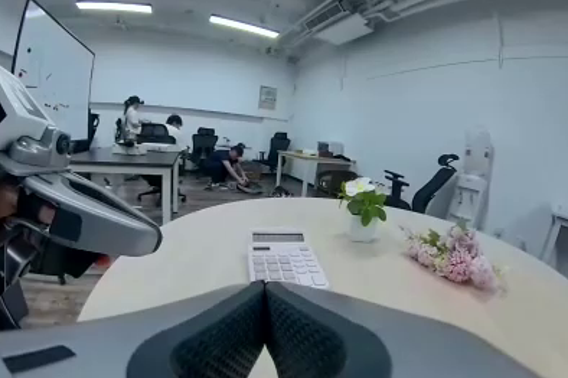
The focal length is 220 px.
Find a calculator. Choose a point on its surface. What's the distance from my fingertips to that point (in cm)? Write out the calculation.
Where the fingertips would meet: at (250, 277), depth ≈ 10.7 cm
Calculator: at (284, 260), depth ≈ 35.7 cm
Ahead = object depth - fingertip depth = 35.7 - 10.7 = 25.0 cm
Right of the fingertips ≈ 4.3 cm
Down from the fingertips ≈ 9.3 cm
Total distance = √(ahead² + right² + down²) = √(25.0² + 4.3² + 9.3²) = 27.0 cm
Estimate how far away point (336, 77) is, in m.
4.06
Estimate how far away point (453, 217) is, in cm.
184.4
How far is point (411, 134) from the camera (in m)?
2.64
